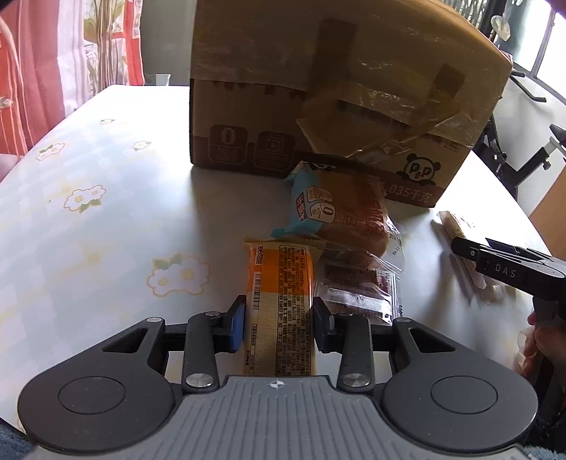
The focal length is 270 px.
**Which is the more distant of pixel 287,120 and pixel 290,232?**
pixel 287,120

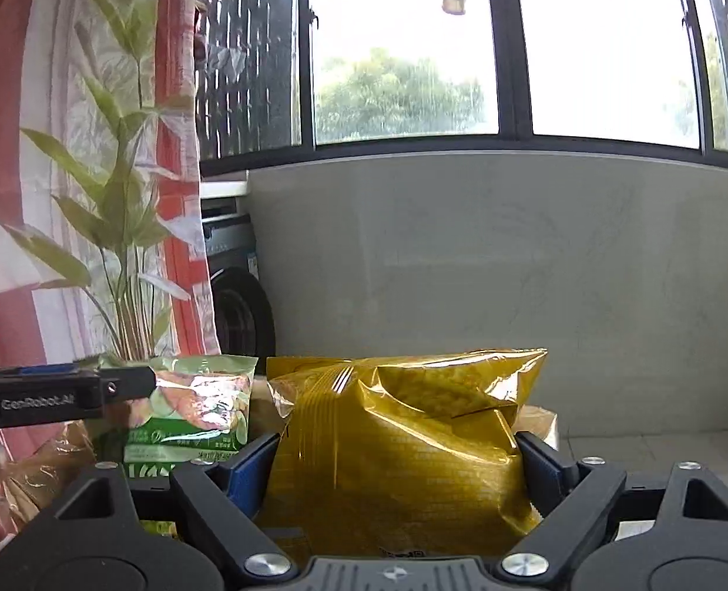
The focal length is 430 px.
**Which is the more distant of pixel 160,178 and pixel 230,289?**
pixel 230,289

